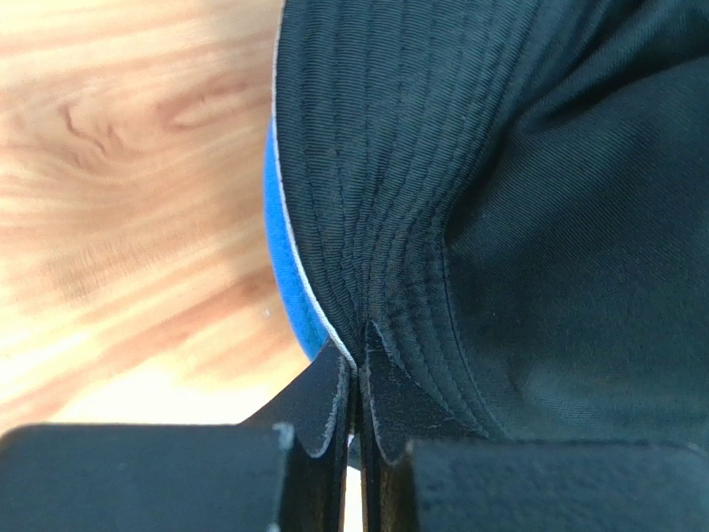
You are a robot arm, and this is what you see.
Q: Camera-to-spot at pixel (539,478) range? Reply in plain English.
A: In camera coordinates, the spot at pixel (539,478) has a depth of 3.2 cm.
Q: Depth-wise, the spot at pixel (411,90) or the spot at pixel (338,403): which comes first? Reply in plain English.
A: Between the spot at pixel (338,403) and the spot at pixel (411,90), the nearer to the camera turns out to be the spot at pixel (338,403).
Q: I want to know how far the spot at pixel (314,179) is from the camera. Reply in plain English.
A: Seen from the camera, the spot at pixel (314,179) lies at a depth of 14.4 cm.
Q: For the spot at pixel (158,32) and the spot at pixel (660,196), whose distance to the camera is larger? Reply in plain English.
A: Comparing the spot at pixel (158,32) with the spot at pixel (660,196), the object at greater depth is the spot at pixel (158,32).
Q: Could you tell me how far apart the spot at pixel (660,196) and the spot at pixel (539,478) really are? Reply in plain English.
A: The distance separating the spot at pixel (660,196) and the spot at pixel (539,478) is roughly 18.8 cm.
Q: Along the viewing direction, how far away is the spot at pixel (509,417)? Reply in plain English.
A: The spot at pixel (509,417) sits 19.9 cm from the camera.
